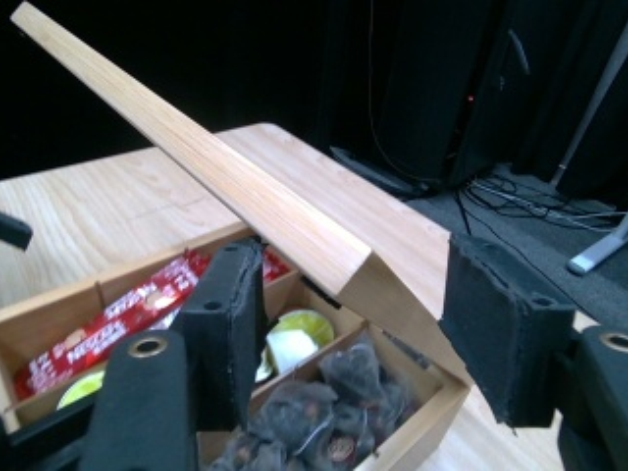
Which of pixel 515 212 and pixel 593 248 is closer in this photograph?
pixel 593 248

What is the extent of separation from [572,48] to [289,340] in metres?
2.005

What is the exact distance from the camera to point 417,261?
0.479 metres

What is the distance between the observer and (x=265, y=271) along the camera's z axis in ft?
1.156

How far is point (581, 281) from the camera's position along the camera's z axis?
1.507m

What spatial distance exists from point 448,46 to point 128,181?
1.314m

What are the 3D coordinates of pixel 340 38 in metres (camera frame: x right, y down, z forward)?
(0.094, -0.699, 1.507)

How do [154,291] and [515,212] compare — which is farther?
[515,212]

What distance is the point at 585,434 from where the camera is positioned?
0.206ft

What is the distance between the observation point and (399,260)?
1.567 feet

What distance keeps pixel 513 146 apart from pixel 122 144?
1.752 m

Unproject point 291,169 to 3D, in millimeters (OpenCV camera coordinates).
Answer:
(-32, -95, 616)

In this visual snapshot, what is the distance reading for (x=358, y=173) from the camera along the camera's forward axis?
1.883 m

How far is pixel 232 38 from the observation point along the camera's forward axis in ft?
4.463

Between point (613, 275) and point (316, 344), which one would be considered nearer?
point (316, 344)

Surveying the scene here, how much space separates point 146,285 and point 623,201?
7.187 feet

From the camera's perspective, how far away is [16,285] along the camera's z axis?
391mm
